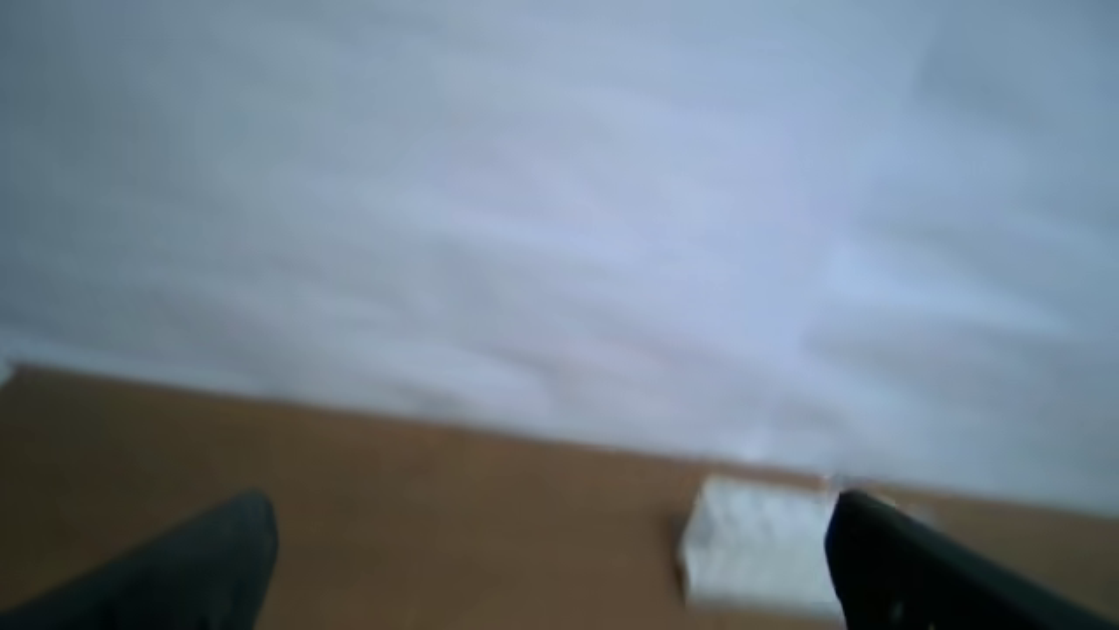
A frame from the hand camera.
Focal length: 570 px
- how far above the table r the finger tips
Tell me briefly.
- The tool tip's height over the table is 34.0 centimetres.
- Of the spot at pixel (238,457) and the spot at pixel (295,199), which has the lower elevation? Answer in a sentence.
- Of the spot at pixel (238,457) and the spot at pixel (295,199), the spot at pixel (238,457) is lower.
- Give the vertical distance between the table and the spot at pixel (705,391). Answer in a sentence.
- Relative to the table, the height of the spot at pixel (705,391) is 8.8 centimetres.
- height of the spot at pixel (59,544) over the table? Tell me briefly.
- The spot at pixel (59,544) is 0.0 centimetres above the table.
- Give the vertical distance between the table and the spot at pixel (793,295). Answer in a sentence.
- Relative to the table, the height of the spot at pixel (793,295) is 21.5 centimetres.
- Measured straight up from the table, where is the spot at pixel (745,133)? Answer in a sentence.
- Measured up from the table, the spot at pixel (745,133) is at 35.7 centimetres.
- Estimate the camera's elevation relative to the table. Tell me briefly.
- The lens's height over the table is 41.6 centimetres.
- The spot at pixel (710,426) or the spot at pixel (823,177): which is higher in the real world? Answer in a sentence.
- Of the spot at pixel (710,426) and the spot at pixel (823,177), the spot at pixel (823,177) is higher.
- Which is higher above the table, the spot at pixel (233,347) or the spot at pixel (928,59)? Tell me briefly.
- The one that's higher is the spot at pixel (928,59).
